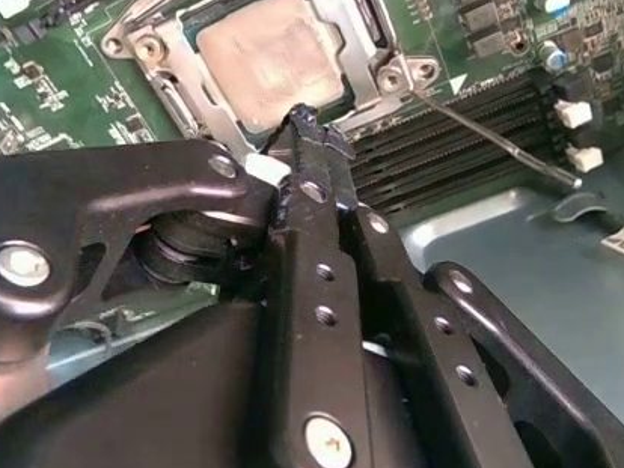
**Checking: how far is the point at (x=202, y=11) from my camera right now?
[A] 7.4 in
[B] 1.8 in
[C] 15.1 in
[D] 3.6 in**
A

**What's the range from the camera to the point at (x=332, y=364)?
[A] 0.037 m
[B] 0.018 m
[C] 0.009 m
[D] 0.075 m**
D

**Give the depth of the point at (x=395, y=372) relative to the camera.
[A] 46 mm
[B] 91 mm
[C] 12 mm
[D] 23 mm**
B

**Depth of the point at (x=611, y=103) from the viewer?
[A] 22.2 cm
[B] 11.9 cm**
A

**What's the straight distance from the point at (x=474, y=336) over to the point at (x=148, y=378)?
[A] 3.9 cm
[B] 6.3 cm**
B

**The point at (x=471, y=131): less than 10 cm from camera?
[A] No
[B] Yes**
A

